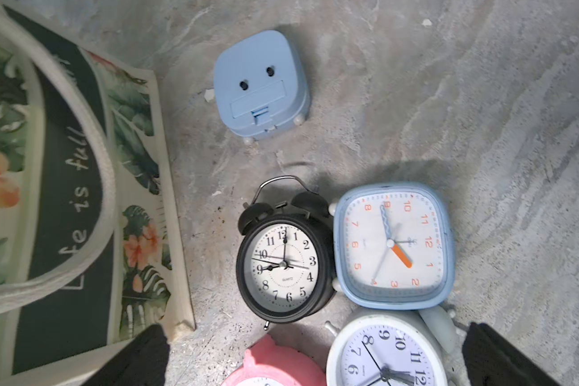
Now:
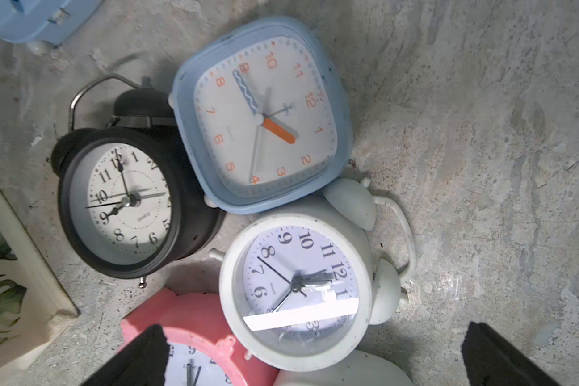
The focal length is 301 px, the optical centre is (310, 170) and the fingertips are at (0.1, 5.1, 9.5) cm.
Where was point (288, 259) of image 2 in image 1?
[381, 351]
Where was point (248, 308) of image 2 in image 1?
[340, 379]
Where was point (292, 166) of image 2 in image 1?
[403, 283]
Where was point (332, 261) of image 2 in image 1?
[417, 367]
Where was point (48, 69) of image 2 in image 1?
[243, 151]
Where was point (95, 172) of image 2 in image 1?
[265, 236]
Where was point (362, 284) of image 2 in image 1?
out of view
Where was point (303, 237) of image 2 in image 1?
[398, 339]
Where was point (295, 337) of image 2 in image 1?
out of view
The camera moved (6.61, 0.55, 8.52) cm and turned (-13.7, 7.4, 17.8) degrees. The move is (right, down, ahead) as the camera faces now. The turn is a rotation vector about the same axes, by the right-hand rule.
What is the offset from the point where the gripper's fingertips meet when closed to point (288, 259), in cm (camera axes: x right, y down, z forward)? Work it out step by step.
Same point in image 1: (381, 351)
Lens distortion: small
Without the rotation = (381, 351) rotated by (13.7, -7.4, -17.8) degrees = (372, 241)
Parallax in x = 372 - 288 = 84 px
Pixels from centre = 372 - 310 = 62 px
Depth = (focal length × move right - pixels from centre × move ahead) / parallax = (301 × 6.61 - 62 × 8.52) / 84 = (1989.61 - 528.24) / 84 = 1461.37 / 84 = 17.4 cm
Right of the camera ≈ -1.3 cm
Down from the camera ≈ 4.8 cm
From the fingertips = (right, down, depth) - fingertips = (-1.3, 4.8, 17.4) - (0.1, 5.1, 9.5) = (-1.4, -0.3, 7.9) cm
If I closed now, would that point be between the fingertips? no
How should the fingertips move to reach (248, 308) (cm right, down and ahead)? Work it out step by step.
Same point in image 1: (340, 379)
Lens distortion: small
Without the rotation = (340, 379) rotated by (13.7, -7.4, -17.8) degrees = (344, 274)
Parallax in x = 344 - 248 = 96 px
Pixels from centre = 344 - 310 = 34 px
Depth = (focal length × move right - pixels from centre × move ahead) / parallax = (301 × 6.61 - 34 × 8.52) / 96 = (1989.61 - 289.68) / 96 = 1699.93 / 96 = 17.7 cm
Right of the camera ≈ -3.7 cm
Down from the camera ≈ 7.6 cm
From the fingertips = (right, down, depth) - fingertips = (-3.7, 7.6, 17.7) - (0.1, 5.1, 9.5) = (-3.8, 2.5, 8.2) cm
If I closed now, would that point be between the fingertips? no
